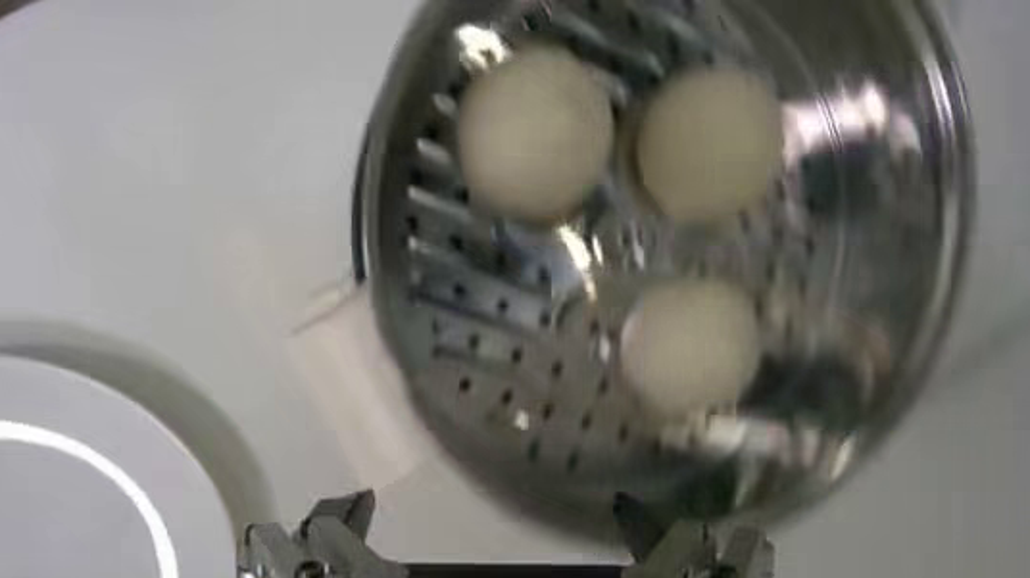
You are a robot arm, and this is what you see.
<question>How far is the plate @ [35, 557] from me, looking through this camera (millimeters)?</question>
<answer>432</answer>
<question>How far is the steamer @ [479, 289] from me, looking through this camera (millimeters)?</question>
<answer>329</answer>
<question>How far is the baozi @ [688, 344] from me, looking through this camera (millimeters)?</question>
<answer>321</answer>
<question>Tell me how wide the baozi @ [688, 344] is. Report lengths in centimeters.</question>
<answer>7.3</answer>
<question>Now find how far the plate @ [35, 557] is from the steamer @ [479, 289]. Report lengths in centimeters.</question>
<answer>36.6</answer>
